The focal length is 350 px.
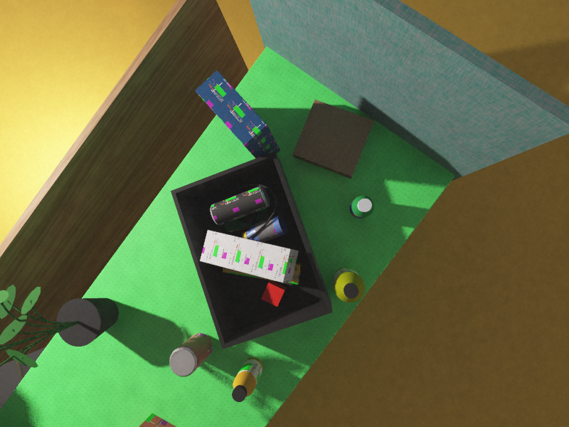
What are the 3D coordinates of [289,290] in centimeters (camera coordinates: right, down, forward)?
(1.2, 19.4, 90.0)

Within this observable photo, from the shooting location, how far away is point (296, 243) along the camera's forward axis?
2.967 ft

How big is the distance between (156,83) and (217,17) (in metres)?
0.26

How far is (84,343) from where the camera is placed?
84.7 centimetres

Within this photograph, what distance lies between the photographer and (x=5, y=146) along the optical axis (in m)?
1.73

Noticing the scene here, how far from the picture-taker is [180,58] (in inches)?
38.46

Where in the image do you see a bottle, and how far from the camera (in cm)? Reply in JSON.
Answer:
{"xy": [361, 207], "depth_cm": 78.2}

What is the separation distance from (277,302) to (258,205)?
9.60 inches

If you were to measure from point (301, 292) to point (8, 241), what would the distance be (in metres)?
0.74

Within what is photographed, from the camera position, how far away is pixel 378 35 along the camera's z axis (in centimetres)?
57.3

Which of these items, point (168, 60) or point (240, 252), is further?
point (168, 60)

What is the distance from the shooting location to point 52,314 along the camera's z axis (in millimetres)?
1274

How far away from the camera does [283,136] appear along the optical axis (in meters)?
0.93

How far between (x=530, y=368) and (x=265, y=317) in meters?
1.21

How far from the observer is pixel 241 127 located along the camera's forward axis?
2.337ft

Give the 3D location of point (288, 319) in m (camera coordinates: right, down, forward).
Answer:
(0.009, 0.243, 0.809)

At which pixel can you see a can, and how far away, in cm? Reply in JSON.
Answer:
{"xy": [240, 206], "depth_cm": 80.8}

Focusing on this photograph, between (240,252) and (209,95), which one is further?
(240,252)

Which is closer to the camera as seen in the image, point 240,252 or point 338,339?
point 240,252
